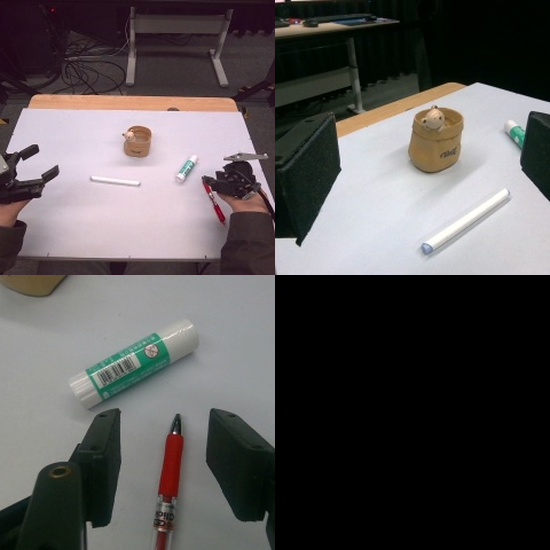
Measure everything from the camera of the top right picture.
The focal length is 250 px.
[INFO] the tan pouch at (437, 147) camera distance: 36 cm
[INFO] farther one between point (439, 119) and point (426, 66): point (426, 66)
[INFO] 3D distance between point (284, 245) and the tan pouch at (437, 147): 22 cm
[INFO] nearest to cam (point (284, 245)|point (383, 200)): point (284, 245)
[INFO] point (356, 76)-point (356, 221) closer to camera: point (356, 221)
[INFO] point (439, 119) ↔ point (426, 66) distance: 139 cm
